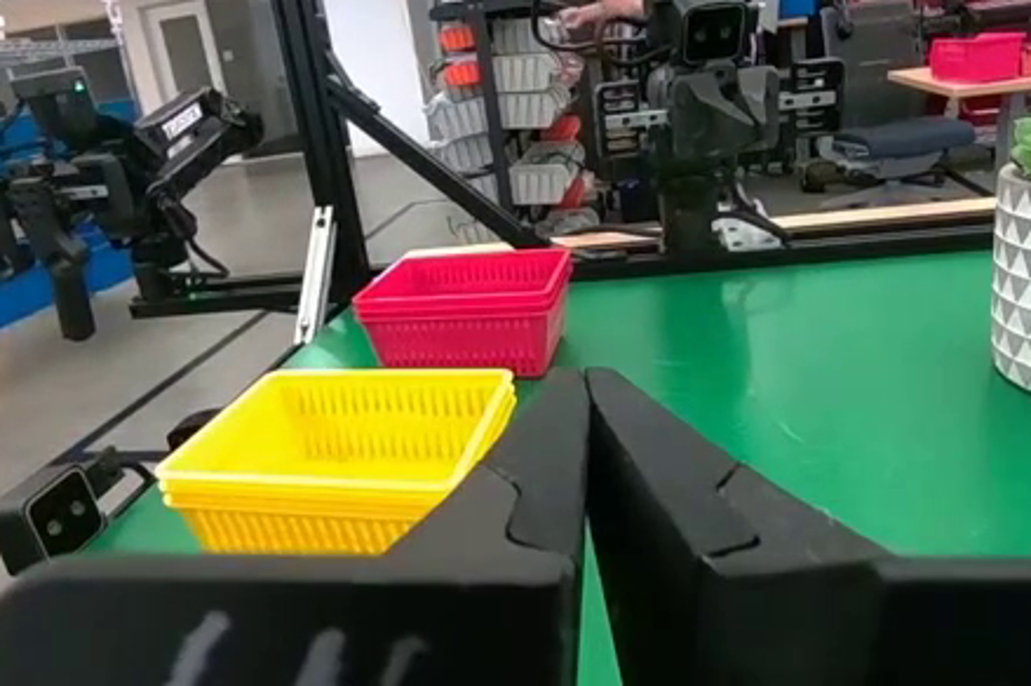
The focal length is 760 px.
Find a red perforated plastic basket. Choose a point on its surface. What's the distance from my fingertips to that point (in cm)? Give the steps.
Where the fingertips would meet: pixel (579, 396), depth ≈ 10.9 cm
Red perforated plastic basket: pixel (975, 62), depth ≈ 215.9 cm
Forward = object depth − fingertip depth = 215.9 − 10.9 = 205.0 cm
Right of the fingertips ≈ 133.8 cm
Down from the fingertips ≈ -60.4 cm
Distance = √(forward² + right² + down²) = √(205.0² + 133.8² + (-60.4)²) = 252.1 cm
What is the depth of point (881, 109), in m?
3.372
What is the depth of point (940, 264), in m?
0.659
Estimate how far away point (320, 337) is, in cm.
71.1
